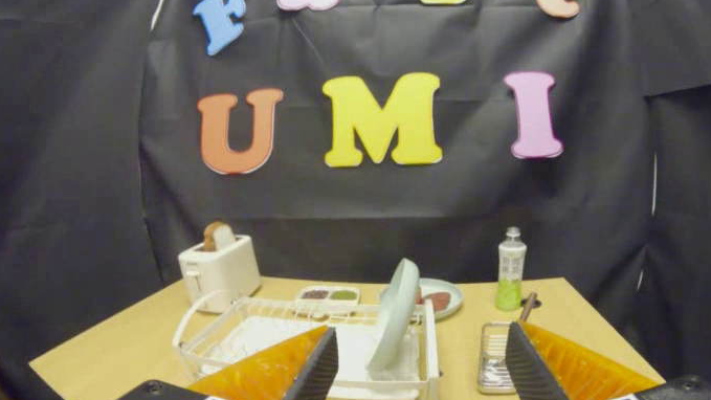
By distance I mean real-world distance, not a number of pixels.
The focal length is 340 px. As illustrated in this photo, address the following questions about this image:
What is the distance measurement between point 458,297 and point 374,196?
1.369ft

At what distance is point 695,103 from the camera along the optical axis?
1.762ft

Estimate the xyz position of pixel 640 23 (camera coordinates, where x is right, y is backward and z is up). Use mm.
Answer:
(938, -683, 727)

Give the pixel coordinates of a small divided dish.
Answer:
(328,295)

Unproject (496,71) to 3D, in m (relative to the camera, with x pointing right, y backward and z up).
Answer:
(0.412, -0.891, 0.453)

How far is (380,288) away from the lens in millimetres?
885

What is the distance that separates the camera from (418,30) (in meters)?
0.909

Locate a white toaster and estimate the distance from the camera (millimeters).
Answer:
[220,267], 708 millimeters

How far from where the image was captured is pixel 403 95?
949mm

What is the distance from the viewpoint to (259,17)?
96.7 centimetres

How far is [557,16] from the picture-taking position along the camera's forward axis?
811 millimetres

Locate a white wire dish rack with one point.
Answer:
(236, 328)

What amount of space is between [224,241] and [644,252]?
1295 millimetres

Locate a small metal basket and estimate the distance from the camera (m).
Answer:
(491,358), 0.428 m

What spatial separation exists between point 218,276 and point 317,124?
57.4 cm

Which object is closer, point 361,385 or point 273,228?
point 361,385

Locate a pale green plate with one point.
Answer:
(395, 314)

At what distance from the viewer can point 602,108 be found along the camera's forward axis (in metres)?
0.830

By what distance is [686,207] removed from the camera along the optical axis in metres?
0.627

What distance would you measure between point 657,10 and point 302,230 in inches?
57.50

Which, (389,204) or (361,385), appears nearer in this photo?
(361,385)

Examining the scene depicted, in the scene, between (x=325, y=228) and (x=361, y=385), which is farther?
(x=325, y=228)

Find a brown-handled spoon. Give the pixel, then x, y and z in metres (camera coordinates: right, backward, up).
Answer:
[527, 306], at (0.368, -0.641, -0.275)
